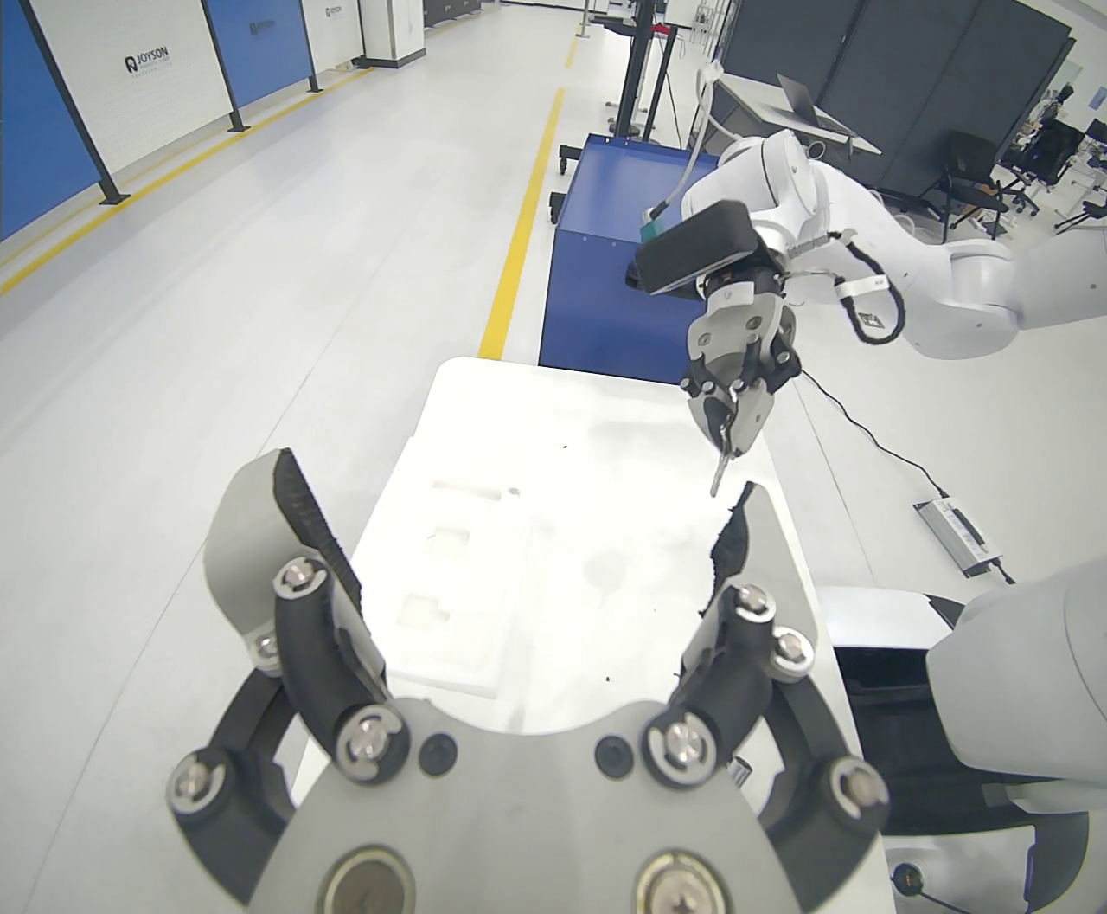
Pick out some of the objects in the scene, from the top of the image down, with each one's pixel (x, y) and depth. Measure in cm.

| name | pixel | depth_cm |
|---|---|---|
| white partition panel | [334, 35] | 409.2 |
| dark grey partition panel | [798, 40] | 270.0 |
| blue partition panel | [263, 43] | 316.9 |
| white power adapter | [973, 552] | 125.5 |
| white desk | [534, 557] | 54.9 |

